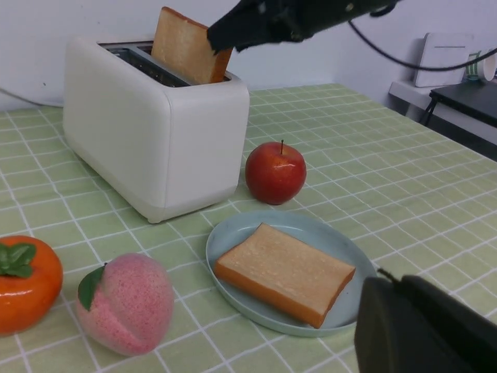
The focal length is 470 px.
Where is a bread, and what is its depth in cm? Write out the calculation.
Location: (292, 276)
Edge pixels: (234, 247), (336, 298)
Size in the image = sqrt((336 - 234)**2 + (298 - 247)**2) = 114 px
Real size ~ 10.7 cm
Distance = focal length * real size / size in the image = 470 * 10.7 / 114 = 44.1 cm
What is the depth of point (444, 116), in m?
1.279
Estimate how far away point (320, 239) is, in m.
0.557
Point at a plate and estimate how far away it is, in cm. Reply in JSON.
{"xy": [298, 226], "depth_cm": 56.7}
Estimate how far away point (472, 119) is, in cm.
121.0
